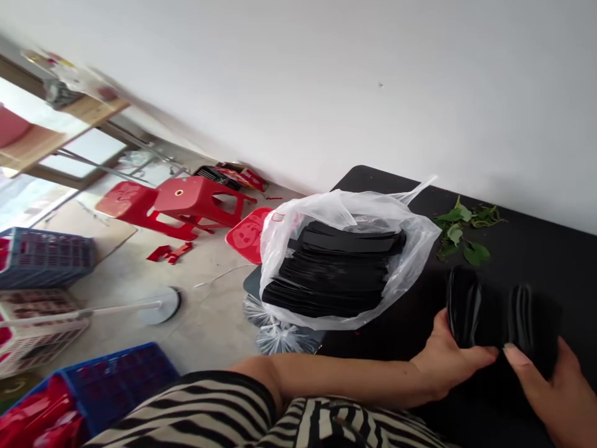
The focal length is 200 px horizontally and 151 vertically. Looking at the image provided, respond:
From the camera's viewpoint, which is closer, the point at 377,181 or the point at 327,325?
the point at 327,325

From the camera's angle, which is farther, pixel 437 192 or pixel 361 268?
pixel 437 192

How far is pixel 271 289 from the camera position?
1.425ft

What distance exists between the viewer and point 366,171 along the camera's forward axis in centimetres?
58.2

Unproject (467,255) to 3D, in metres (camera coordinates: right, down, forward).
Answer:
(0.397, 0.097, 0.399)

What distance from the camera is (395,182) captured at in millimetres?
555

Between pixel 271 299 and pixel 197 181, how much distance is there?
109.8cm

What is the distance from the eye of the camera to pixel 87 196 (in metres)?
2.45

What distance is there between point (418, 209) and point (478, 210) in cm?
14.2

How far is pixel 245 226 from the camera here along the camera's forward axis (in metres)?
1.02

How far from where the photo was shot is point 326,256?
46.9 centimetres

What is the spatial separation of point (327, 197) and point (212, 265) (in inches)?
57.33

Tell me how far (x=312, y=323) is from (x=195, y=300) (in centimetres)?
139.0

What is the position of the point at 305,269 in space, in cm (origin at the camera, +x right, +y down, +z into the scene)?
(1.8, 14.0, 45.8)

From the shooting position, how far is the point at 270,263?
474 millimetres

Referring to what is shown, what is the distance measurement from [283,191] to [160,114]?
0.92 metres

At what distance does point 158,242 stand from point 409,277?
6.561 feet

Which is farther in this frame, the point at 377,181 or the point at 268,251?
the point at 377,181

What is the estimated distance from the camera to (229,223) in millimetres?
1417

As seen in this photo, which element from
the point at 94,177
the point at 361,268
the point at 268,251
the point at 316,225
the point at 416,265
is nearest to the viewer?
the point at 416,265

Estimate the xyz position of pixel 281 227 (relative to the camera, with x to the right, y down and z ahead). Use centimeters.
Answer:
(-3.5, 0.8, 45.2)

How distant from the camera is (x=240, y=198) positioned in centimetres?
150.9

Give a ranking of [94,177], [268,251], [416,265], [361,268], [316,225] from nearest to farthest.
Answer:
[416,265], [361,268], [268,251], [316,225], [94,177]
